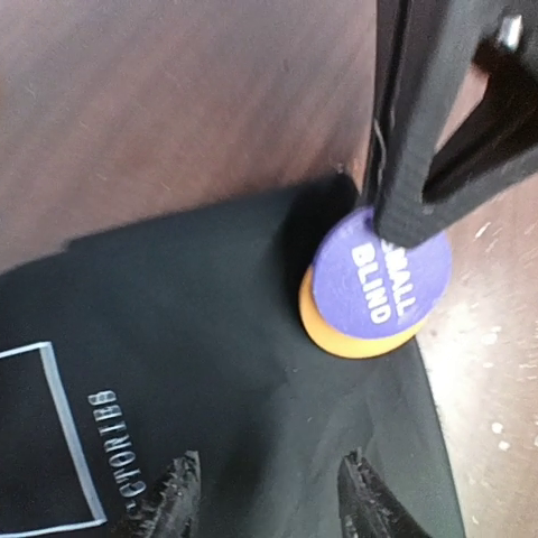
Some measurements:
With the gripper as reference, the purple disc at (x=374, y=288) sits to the right.
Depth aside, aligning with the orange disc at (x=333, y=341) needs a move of 21 mm to the right and 15 mm up.
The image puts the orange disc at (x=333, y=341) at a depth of 125 mm.
